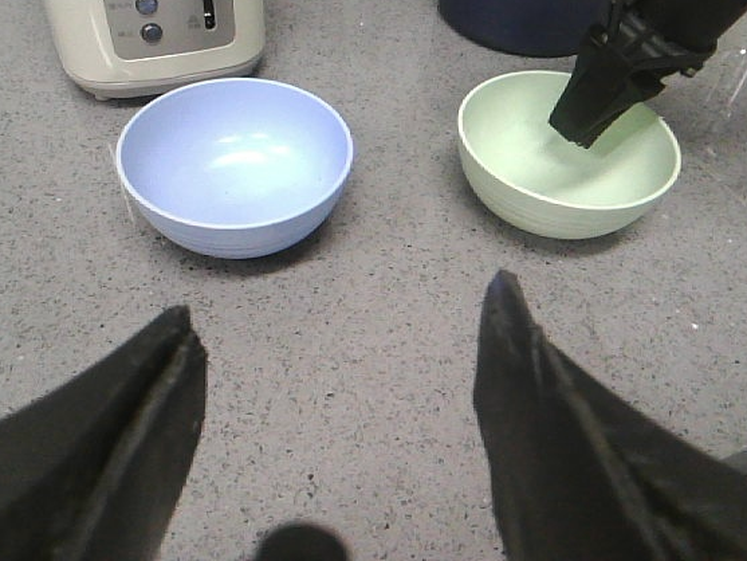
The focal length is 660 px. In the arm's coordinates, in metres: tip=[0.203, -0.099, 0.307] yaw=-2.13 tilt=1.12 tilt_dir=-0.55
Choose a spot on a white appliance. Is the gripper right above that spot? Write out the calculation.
White appliance: pixel (156, 10)
Spot straight below the gripper: below the picture
Gap right in the picture ≈ -0.129 m
Gap up in the picture ≈ 0.342 m
Picture right, in the arm's axes = (cos(yaw), sin(yaw)) = (cos(-2.13), sin(-2.13)) = (-0.531, -0.848)
Picture up, in the arm's axes = (-sin(yaw), cos(yaw)) = (0.848, -0.531)
Move = gap right × picture right + gap up × picture up = -0.129 × (-0.531, -0.848) + 0.342 × (0.848, -0.531) = (0.359, -0.072) m
New position = tip + move = (0.203, -0.099) + (0.359, -0.072) = (0.562, -0.171) m
Length of the move = √(0.359² + (-0.072)²) = 0.366 m
Lined up (within 0.02 m)? 0.366 ≥ 0.02, so no
